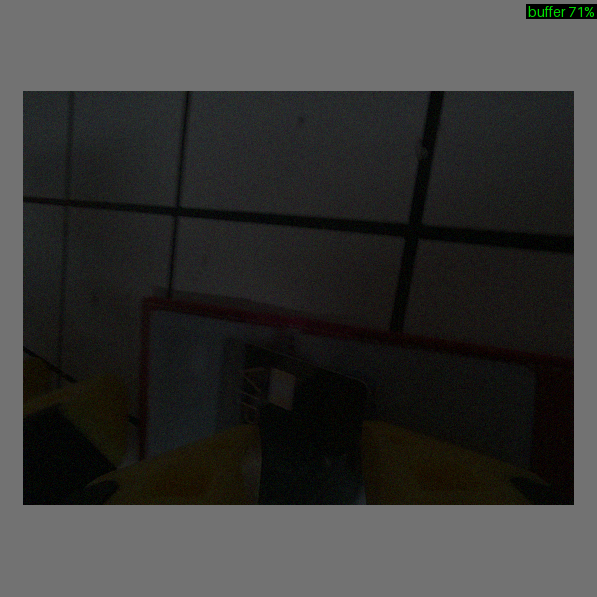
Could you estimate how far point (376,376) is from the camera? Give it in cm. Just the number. 10.2
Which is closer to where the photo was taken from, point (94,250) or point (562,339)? point (562,339)
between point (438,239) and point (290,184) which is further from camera point (290,184)
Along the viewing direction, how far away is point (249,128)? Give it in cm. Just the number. 12.9
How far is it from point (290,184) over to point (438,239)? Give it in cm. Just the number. 5.1
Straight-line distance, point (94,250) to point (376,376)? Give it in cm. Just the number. 16.4
